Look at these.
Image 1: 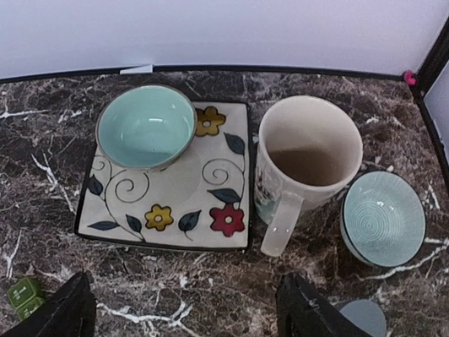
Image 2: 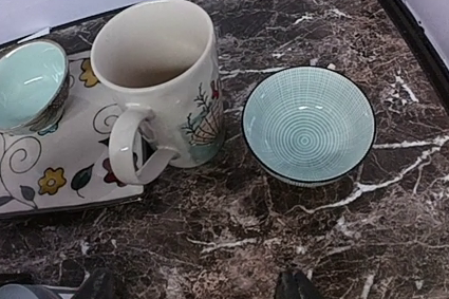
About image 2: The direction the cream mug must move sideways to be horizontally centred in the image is right.
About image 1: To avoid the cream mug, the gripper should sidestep left.
